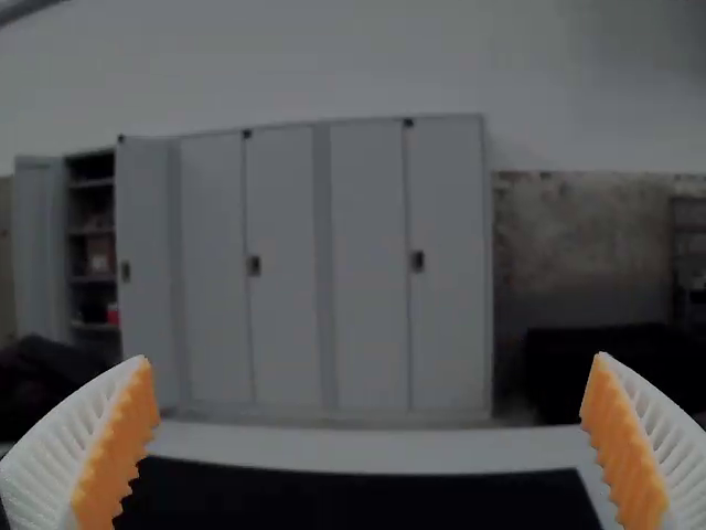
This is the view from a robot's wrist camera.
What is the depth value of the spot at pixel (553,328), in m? I'd estimate 3.929 m.
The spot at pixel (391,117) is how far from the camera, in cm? I'd estimate 354.5 cm.
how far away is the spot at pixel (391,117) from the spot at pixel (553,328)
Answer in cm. roughly 175.2 cm
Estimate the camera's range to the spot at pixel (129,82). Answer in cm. Approximately 358.6 cm.
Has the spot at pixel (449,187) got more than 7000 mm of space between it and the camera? no
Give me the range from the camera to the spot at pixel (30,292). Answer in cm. The camera is 372.3 cm from the spot at pixel (30,292).
